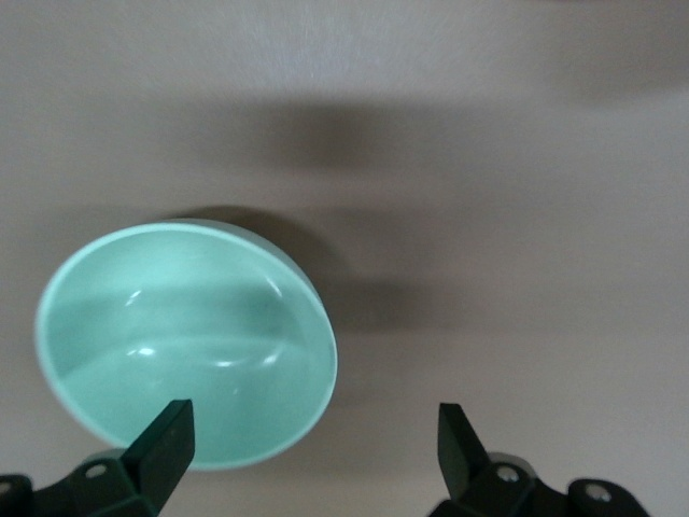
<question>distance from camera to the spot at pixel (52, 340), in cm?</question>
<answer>19 cm.</answer>
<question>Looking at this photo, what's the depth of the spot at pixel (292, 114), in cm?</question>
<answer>20 cm.</answer>
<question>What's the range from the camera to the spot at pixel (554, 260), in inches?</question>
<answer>9 in.</answer>
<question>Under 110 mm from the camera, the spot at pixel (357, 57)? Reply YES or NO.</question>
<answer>NO.</answer>
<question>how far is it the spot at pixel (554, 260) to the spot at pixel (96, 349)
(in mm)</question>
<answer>251 mm.</answer>
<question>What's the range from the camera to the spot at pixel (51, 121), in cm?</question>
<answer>20 cm.</answer>
